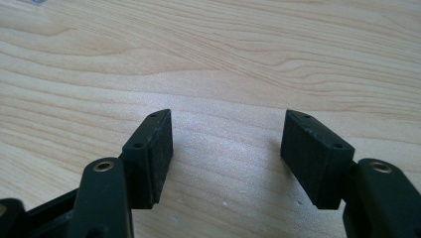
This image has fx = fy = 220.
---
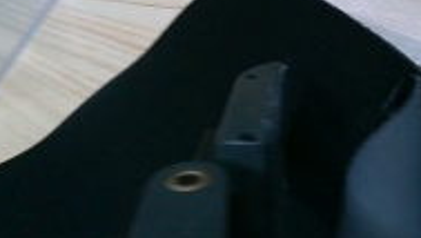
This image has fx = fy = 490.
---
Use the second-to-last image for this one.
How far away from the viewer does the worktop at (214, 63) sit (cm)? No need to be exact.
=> 14 centimeters
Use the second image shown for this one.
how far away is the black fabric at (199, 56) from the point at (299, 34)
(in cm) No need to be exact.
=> 4 centimeters
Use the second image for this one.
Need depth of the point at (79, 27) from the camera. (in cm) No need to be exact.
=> 22 centimeters
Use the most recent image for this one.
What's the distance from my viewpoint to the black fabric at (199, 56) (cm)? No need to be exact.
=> 18 centimeters
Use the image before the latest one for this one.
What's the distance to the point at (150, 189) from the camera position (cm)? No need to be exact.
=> 7 centimeters
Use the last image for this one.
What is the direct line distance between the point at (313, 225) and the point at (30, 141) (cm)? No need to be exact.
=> 14 centimeters
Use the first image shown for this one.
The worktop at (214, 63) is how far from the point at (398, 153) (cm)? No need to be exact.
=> 11 centimeters
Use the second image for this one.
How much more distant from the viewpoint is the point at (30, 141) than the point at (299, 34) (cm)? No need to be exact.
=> 5 centimeters
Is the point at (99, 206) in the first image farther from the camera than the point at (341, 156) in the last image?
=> No
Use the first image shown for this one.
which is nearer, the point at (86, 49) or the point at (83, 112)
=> The point at (83, 112)
